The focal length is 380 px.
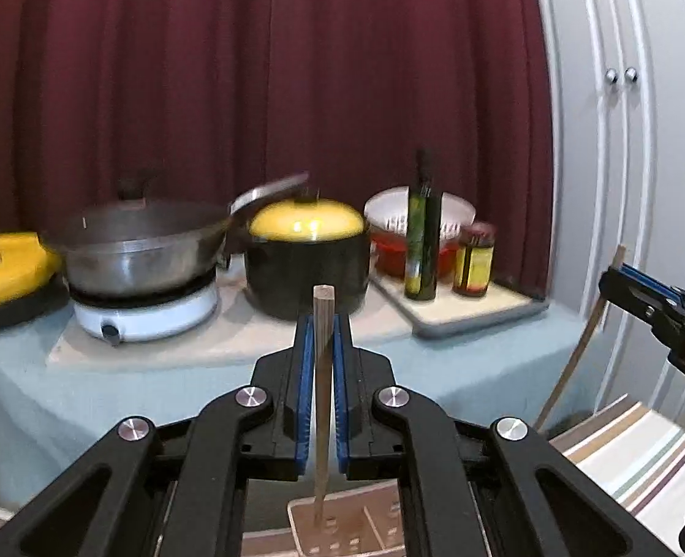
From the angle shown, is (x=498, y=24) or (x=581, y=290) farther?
(x=581, y=290)

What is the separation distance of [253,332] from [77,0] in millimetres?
886

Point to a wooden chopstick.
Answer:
[322, 417]

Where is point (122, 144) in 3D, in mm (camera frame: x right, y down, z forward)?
(-529, -309, 753)

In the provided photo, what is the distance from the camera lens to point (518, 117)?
0.83 metres

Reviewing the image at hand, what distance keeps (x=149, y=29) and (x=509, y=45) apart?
0.91 m

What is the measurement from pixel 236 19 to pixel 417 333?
820mm

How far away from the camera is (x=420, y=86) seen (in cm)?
88.3

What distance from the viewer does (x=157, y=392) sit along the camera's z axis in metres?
0.44

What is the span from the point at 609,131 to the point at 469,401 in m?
0.81

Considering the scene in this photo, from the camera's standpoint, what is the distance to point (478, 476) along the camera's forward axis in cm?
7.0

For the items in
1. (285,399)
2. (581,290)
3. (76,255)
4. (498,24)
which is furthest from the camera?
(581,290)

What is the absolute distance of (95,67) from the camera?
655mm

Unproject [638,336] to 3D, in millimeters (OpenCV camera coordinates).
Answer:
(785, 182, 770)

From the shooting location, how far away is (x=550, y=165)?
35.61 inches

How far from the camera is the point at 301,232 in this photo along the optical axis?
554 mm

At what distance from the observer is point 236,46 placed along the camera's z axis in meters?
0.77

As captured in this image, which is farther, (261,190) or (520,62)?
(520,62)
